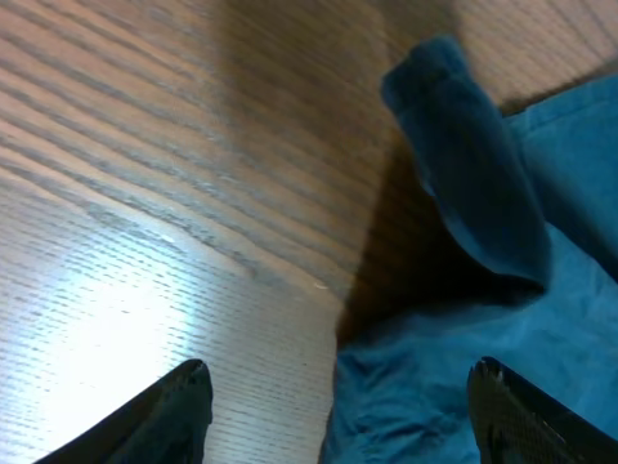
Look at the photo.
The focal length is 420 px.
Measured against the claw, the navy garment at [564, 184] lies right.
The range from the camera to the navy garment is 0.25 m.
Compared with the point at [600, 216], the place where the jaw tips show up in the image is lower.
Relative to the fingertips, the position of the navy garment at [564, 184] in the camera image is higher.
